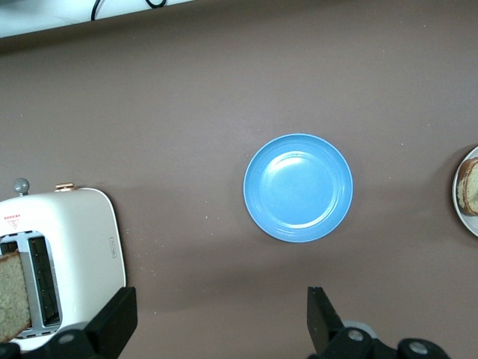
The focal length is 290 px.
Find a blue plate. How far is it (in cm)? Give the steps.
Position in the image: (297, 179)
Edges: (243, 188), (352, 188)
Size in the image = 352 - 243 = 109 px
Real size ≈ 19.7 cm
Distance = focal length * real size / size in the image = 290 * 19.7 / 109 = 52.4 cm
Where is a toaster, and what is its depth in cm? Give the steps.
Position in the image: (62, 229)
Edges: (22, 266), (121, 252)
Size in the image = sqrt((121 - 22)^2 + (266 - 252)^2) = 100 px
Real size ≈ 15.5 cm
Distance = focal length * real size / size in the image = 290 * 15.5 / 100 = 45.0 cm
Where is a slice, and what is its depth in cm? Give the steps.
Position in the image: (16, 321)
Edges: (15, 251), (15, 336)
Size in the image = 336 - 251 = 85 px
Real size ≈ 11.2 cm
Distance = focal length * real size / size in the image = 290 * 11.2 / 85 = 38.2 cm
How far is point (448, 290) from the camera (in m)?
0.543
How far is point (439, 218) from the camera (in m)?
0.541
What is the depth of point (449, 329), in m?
0.544
